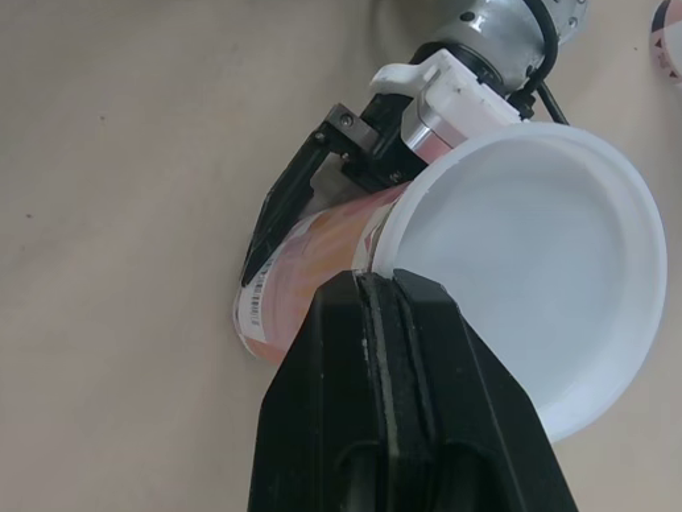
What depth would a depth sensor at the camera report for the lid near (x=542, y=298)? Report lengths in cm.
11.8 cm

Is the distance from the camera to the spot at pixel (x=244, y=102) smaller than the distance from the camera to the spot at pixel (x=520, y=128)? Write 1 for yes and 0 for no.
0

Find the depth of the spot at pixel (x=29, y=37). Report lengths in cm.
20.9 cm

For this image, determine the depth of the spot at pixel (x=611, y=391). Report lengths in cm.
11.4 cm

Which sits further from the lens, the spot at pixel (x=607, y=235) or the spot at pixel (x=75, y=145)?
the spot at pixel (x=75, y=145)

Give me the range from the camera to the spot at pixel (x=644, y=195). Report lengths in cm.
10.5 cm

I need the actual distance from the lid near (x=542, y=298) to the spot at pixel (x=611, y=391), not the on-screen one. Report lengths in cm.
2.4 cm

